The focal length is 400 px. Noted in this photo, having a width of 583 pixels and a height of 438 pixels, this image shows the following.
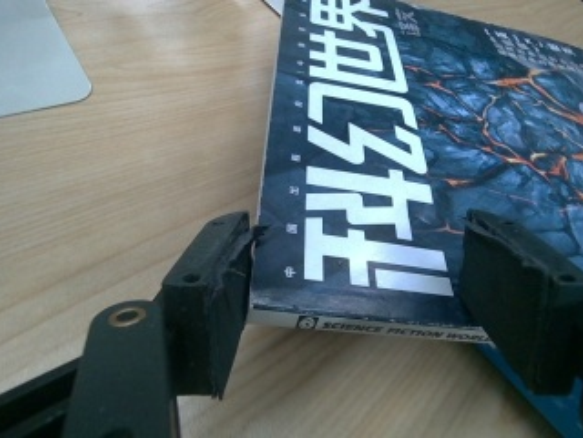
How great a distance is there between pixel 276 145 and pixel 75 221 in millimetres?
90

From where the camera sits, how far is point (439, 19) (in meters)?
0.206

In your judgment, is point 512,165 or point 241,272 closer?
point 241,272

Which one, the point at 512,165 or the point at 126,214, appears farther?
the point at 126,214

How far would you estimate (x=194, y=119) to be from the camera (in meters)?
0.197

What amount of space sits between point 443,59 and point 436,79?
20mm

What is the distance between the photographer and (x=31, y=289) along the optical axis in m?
0.138

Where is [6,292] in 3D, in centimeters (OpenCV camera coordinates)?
(-9.4, 2.4, 13.6)

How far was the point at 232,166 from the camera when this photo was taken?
18.5cm

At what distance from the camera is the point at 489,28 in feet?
0.690

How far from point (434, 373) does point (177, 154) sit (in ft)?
0.466

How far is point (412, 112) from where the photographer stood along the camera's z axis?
14.7cm

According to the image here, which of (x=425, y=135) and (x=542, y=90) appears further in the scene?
(x=542, y=90)

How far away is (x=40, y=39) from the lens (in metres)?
0.206

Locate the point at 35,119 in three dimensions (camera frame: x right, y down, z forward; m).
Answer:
(-0.111, -0.043, 0.179)

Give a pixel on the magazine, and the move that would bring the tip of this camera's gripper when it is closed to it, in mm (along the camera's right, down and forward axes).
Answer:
[476,137], offset (52, -38, 30)

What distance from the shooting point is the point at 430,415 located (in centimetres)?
13.7

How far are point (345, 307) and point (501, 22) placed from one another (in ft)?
1.195
